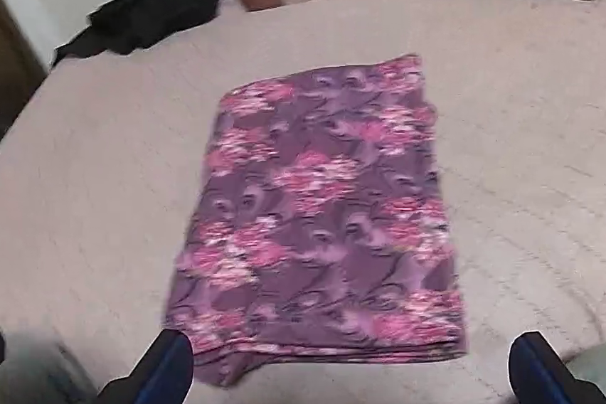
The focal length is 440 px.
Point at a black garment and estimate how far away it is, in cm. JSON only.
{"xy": [171, 2], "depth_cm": 69.9}
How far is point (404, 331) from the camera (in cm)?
26.2
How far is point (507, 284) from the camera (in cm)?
29.4
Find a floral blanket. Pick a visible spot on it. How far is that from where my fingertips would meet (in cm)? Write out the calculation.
Where the fingertips would meet: at (357, 335), depth ≈ 12.9 cm
Floral blanket: at (317, 250), depth ≈ 30.8 cm
Forward = object depth - fingertip depth = 30.8 - 12.9 = 17.9 cm
Right of the fingertips ≈ -2.7 cm
Down from the fingertips ≈ -1.1 cm
Straight-line distance = sqrt(forward^2 + right^2 + down^2) = sqrt(17.9^2 + (-2.7)^2 + (-1.1)^2) = 18.1 cm
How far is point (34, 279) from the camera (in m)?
0.396
